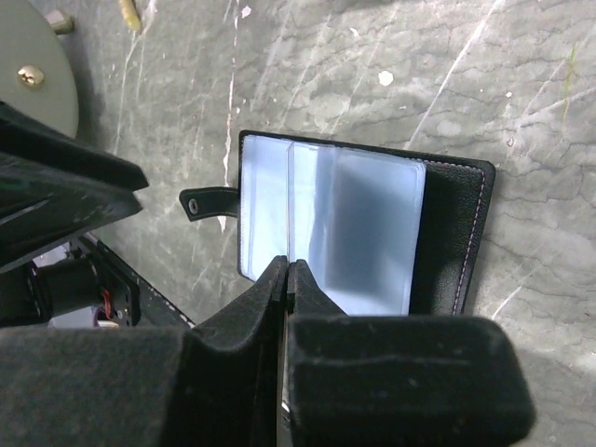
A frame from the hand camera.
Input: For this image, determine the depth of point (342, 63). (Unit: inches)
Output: 7.4
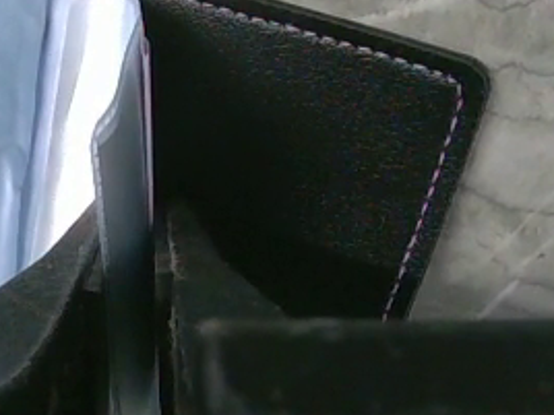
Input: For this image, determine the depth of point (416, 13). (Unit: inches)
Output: 4.9
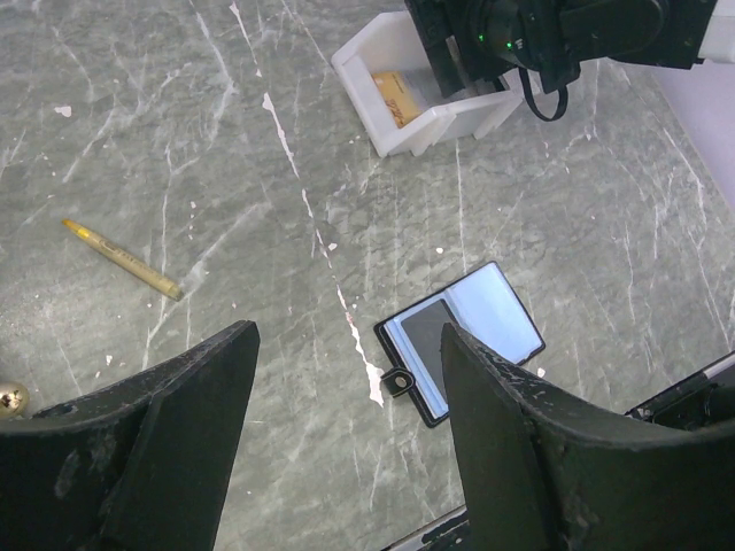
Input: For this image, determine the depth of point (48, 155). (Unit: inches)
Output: 14.6
